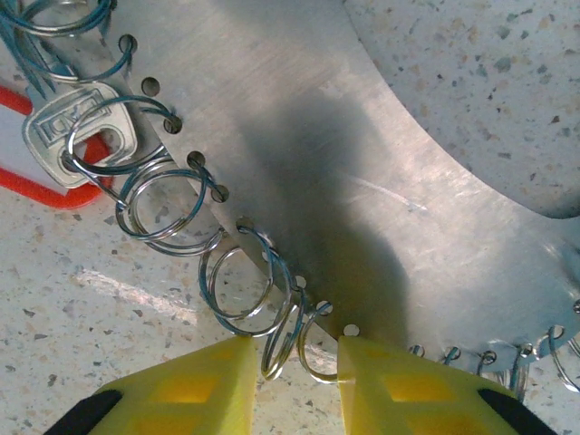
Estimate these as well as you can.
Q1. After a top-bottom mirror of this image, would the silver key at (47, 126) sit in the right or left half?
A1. Left.

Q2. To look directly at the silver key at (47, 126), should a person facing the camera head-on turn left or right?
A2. Right.

